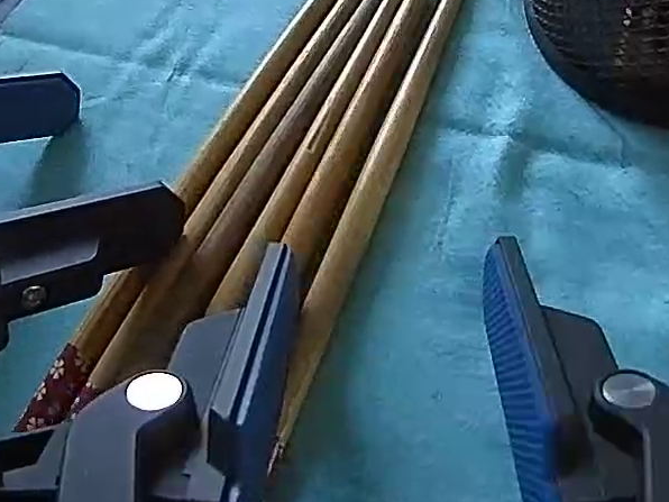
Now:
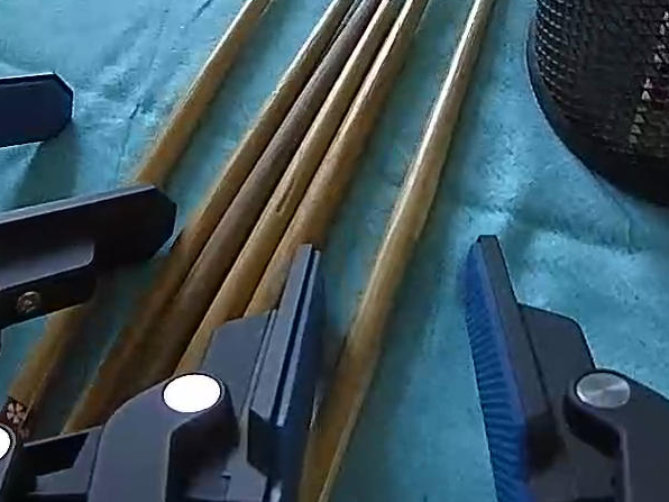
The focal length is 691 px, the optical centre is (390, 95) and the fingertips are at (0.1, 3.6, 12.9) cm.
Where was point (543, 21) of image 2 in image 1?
out of view
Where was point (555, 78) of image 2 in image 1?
[546, 16]
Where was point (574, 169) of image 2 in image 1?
[569, 98]
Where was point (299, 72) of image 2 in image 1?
[323, 33]
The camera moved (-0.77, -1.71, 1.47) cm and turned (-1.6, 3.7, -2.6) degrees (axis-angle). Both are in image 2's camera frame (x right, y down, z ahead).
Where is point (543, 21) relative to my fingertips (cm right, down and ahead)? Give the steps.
Same point in image 1: out of view, so can't triangulate
Depth by eye ≈ 14.3 cm
Right of the camera ≈ 3.3 cm
Down from the camera ≈ -1.6 cm
Offset = (right, down, depth) - fingertips = (3.3, -1.6, 14.3) - (0.1, 3.6, 12.9) = (3.2, -5.2, 1.4) cm
Between the fingers? no
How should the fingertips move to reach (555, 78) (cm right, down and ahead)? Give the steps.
Same point in image 1: (546, 16)
Lens distortion: small
Without the rotation = (546, 16) rotated by (1.6, -3.7, 2.6) degrees = (504, 4)
Shift in y = 4 - 78 = -74 px
Pixels from centre = 4 - 95 = -91 px
Depth = (focal length * move down - pixels from centre * move ahead) / shift = (691 * (-1.71) - (-91) * 1.47) / (-74) = (-1181.61 - (-133.77)) / (-74) = -1047.84 / (-74) = 14.2 cm
Right of the camera = (x - centre x) * depth / focal length = (555 - 390) * 14.2 / 691 = 3.4 cm
Down from the camera = (y - centre y) * depth / focal length = (78 - 95) * 14.2 / 691 = -0.3 cm
Offset = (right, down, depth) - fingertips = (3.4, -0.3, 14.2) - (0.1, 3.6, 12.9) = (3.3, -3.9, 1.3) cm
Between the fingers? no
